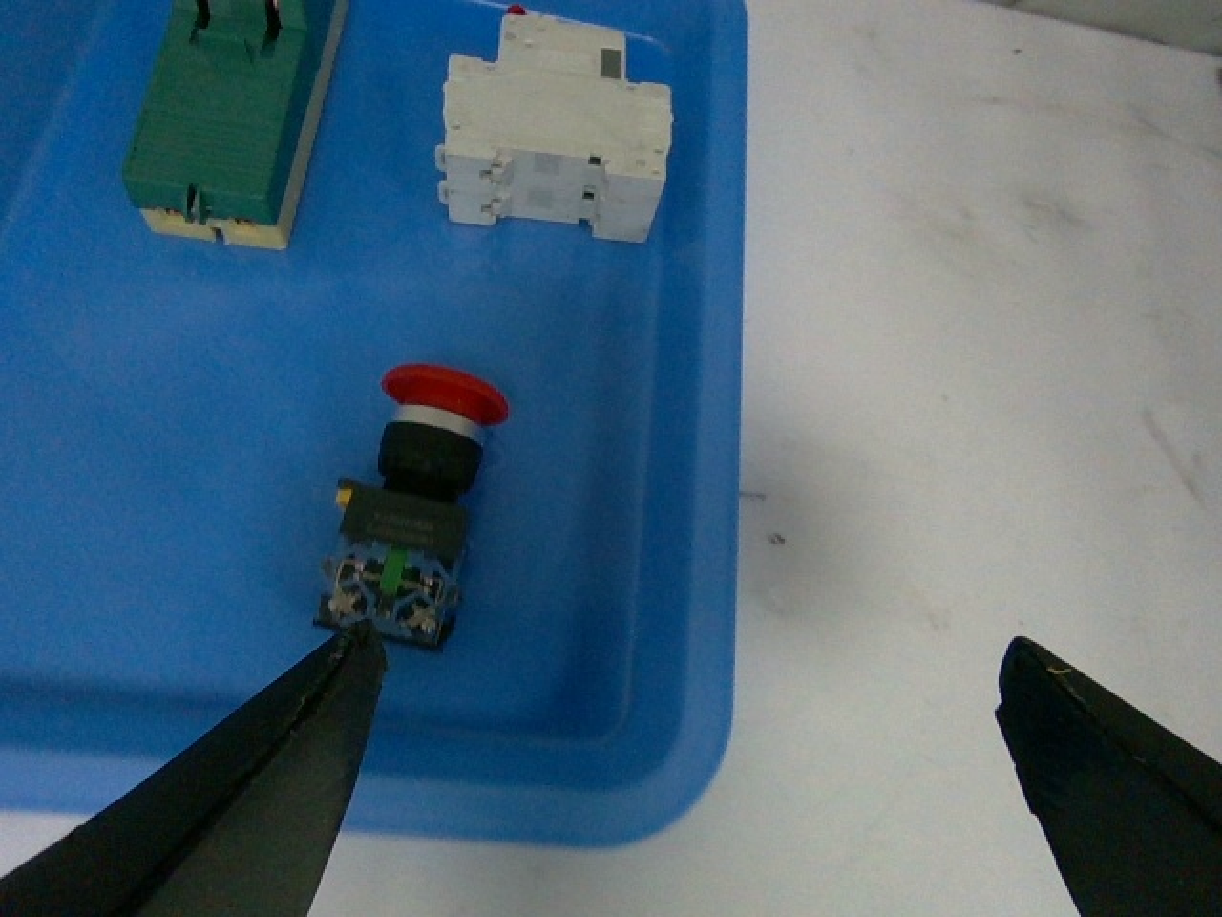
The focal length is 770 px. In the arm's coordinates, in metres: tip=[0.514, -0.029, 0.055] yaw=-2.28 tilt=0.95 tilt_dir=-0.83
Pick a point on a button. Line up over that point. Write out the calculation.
Button: pixel (411, 505)
Spot straight below the gripper: (557, 725)
Gap right in the picture ≈ -0.045 m
Gap up in the picture ≈ 0.051 m
Picture right, in the arm's axes = (cos(yaw), sin(yaw)) = (cos(-2.28), sin(-2.28)) = (-0.651, -0.759)
Picture up, in the arm's axes = (-sin(yaw), cos(yaw)) = (0.759, -0.651)
Move = gap right × picture right + gap up × picture up = -0.045 × (-0.651, -0.759) + 0.051 × (0.759, -0.651) = (0.068, 0.001) m
Target = tip + move = (0.514, -0.029) + (0.068, 0.001) = (0.582, -0.028) m
Distance to move = √(0.068² + 0.001²) = 0.068 m
Lined up before moving (within 0.02 m)? 0.068 ≥ 0.02, so no
